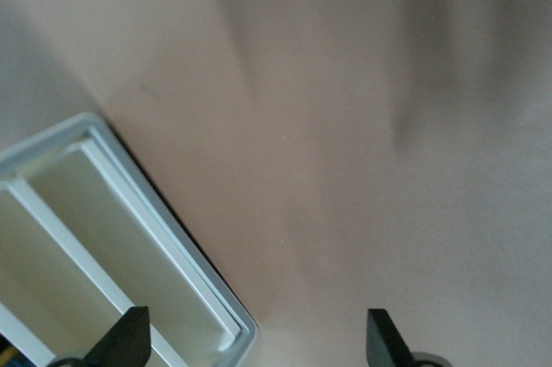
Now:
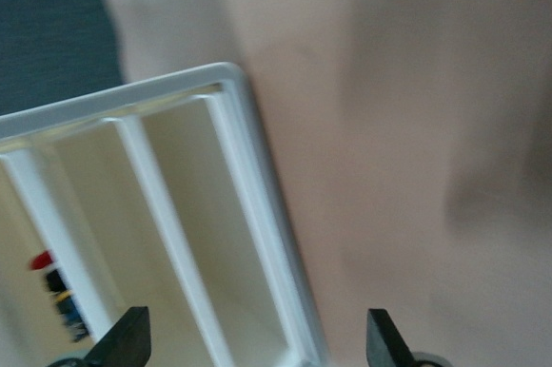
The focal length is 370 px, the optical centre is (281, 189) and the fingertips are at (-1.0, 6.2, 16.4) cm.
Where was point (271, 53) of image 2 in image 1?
[120, 97]
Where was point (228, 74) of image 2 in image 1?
[91, 122]
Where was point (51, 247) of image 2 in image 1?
out of view
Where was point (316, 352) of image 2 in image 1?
[242, 322]
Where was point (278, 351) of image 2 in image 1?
[215, 337]
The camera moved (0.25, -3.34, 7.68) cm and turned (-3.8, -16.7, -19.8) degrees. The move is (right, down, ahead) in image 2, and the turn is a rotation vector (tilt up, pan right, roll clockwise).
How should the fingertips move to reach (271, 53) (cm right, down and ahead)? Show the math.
Same point in image 1: (120, 97)
Lens distortion: small
Corrected for the turn = (120, 97) rotated by (3.8, 16.7, 19.8) degrees = (275, 48)
Parallax in y = 48 - 53 = -5 px, too small to triangulate
Depth by eye ~ 23.9 cm
Right of the camera = (x - centre x) * depth / focal length = (271 - 281) * 23.9 / 370 = -0.6 cm
Down from the camera = (y - centre y) * depth / focal length = (53 - 189) * 23.9 / 370 = -8.8 cm
From the fingertips = (right, down, depth) - fingertips = (-0.6, -8.8, 23.9) - (-1.0, 6.2, 16.4) = (0.4, -15.0, 7.5) cm
Between the fingers? no
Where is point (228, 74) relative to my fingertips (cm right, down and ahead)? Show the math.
Same point in image 1: (91, 122)
Lens distortion: small, but the point shifts too little to triangulate reliably
Depth by eye ~ 27.3 cm
Right of the camera = (x - centre x) * depth / focal length = (228 - 281) * 27.3 / 370 = -3.9 cm
Down from the camera = (y - centre y) * depth / focal length = (74 - 189) * 27.3 / 370 = -8.5 cm
From the fingertips = (right, down, depth) - fingertips = (-3.9, -8.5, 27.3) - (-1.0, 6.2, 16.4) = (-2.9, -14.7, 10.9) cm
Between the fingers? no
